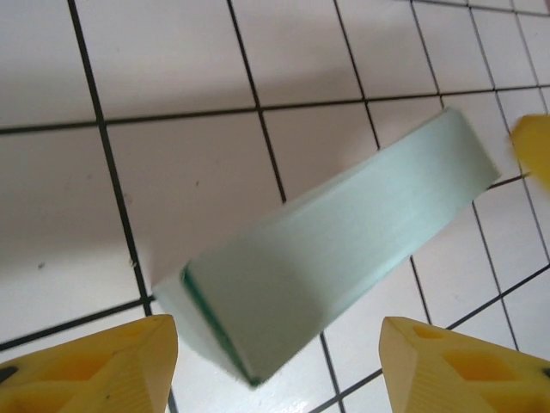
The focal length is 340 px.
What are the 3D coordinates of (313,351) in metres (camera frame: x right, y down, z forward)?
(0.026, 0.093, 0.220)

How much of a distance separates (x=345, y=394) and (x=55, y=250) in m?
0.196

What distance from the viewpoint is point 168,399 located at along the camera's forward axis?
7.03 inches

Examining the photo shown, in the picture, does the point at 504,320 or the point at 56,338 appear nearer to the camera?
the point at 56,338

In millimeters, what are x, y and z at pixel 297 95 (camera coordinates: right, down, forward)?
(18, -84, 251)

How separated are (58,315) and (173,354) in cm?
10.6

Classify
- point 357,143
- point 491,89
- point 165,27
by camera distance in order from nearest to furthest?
1. point 165,27
2. point 357,143
3. point 491,89

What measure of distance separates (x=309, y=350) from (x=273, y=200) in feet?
0.327

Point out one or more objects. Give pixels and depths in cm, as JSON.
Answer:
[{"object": "paper box", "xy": [344, 240], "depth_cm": 11.5}]

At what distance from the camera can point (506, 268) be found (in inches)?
12.92

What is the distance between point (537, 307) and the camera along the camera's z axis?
1.117 feet

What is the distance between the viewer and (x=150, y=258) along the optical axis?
18.7cm

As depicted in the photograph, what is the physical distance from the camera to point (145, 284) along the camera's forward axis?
7.22 inches

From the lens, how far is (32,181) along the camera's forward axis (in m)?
0.168

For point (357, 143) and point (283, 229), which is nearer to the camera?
point (283, 229)

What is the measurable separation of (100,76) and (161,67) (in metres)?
0.036

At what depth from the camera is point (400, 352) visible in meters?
0.081

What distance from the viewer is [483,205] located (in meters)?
0.329
